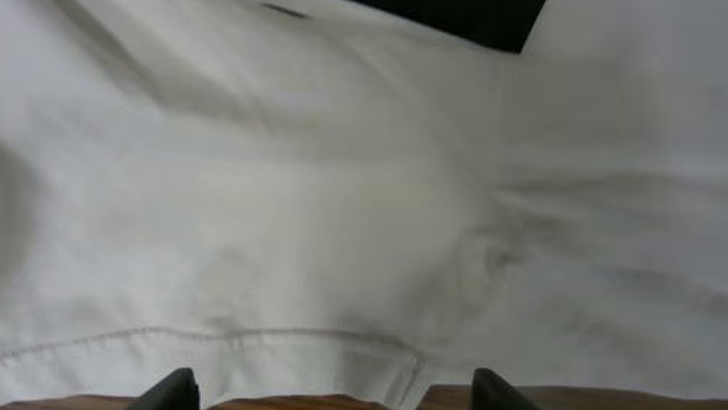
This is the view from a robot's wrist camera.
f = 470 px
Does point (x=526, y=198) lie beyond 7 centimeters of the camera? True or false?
true
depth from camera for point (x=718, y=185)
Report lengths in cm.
about 18.3 centimeters
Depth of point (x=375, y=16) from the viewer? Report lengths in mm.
about 144 millimeters
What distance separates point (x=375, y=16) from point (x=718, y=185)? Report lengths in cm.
about 14.4 centimeters
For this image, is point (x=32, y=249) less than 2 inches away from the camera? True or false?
false
